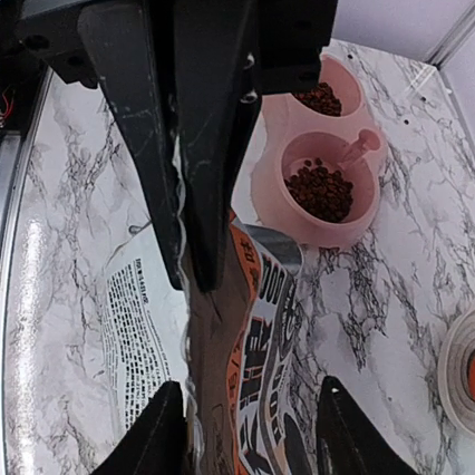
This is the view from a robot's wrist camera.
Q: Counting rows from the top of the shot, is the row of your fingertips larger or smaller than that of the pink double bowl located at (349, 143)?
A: larger
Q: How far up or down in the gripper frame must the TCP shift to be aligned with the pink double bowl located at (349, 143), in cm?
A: 4.9 cm down
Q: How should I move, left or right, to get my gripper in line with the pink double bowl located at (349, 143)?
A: right
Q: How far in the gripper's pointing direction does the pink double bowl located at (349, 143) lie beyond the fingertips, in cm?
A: 39.7 cm
